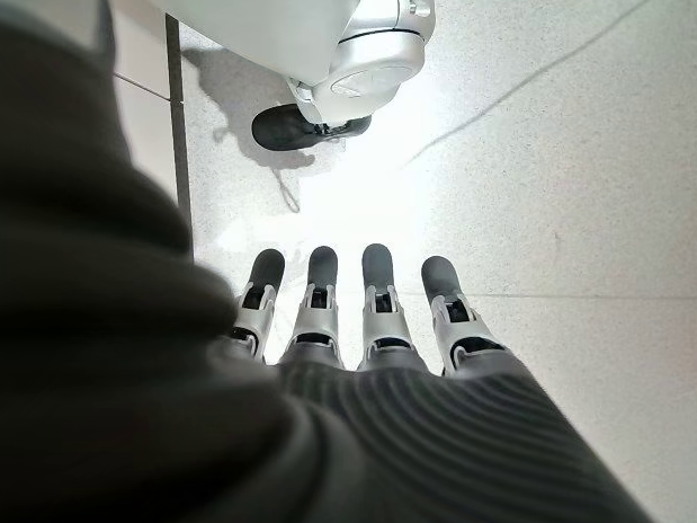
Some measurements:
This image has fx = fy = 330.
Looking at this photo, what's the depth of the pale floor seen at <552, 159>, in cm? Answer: 52.2 cm
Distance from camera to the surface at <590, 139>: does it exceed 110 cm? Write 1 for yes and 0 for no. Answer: 0
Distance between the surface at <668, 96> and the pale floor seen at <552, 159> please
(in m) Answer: 0.185 m
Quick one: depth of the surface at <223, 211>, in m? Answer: 0.539 m
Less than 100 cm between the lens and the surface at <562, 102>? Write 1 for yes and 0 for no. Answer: 1
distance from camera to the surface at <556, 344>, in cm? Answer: 57.1 cm
